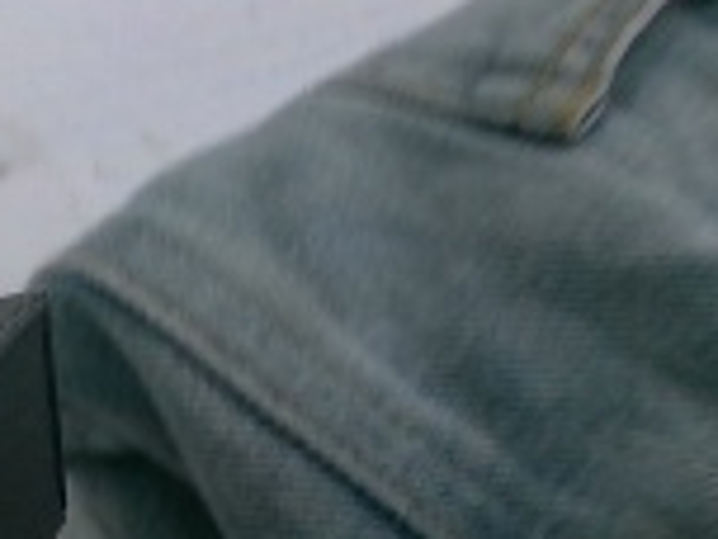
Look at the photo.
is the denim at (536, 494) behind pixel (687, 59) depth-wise No.
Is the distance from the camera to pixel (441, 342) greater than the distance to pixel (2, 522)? Yes.
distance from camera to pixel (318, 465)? Roughly 0.095 meters from the viewpoint.
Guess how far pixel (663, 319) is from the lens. 0.106 meters, roughly.
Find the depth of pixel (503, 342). It's 0.107 meters away.
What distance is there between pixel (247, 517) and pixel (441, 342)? Close to 0.027 meters.
